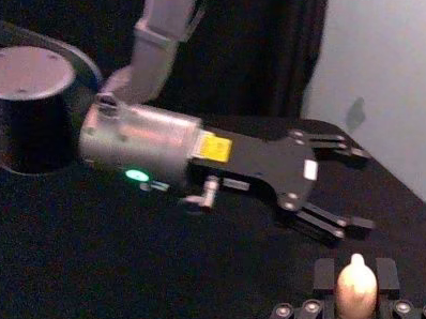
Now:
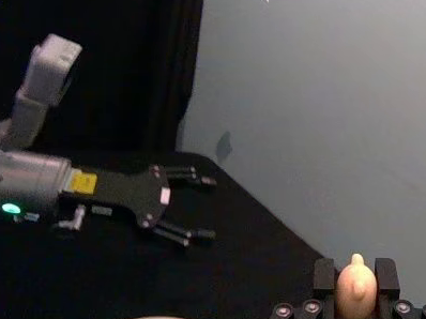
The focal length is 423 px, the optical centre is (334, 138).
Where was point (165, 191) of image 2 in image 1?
[310, 163]
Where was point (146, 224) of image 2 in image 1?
[288, 205]
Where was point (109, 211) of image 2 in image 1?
[245, 186]
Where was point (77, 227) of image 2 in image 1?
[208, 203]
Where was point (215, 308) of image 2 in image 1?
hidden
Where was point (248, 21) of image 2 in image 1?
out of view
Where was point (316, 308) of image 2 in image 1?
on the gripper
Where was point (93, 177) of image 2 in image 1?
[226, 142]
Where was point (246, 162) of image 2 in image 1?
[383, 132]
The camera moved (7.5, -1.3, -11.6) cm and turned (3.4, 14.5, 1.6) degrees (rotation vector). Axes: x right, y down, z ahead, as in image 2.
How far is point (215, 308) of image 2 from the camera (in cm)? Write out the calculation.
Match in image 1: hidden, so can't triangulate
Depth by eye ≈ 49.8 cm
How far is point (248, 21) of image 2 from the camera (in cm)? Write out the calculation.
Match in image 1: out of view, so can't triangulate
Depth by eye ≈ 85.6 cm
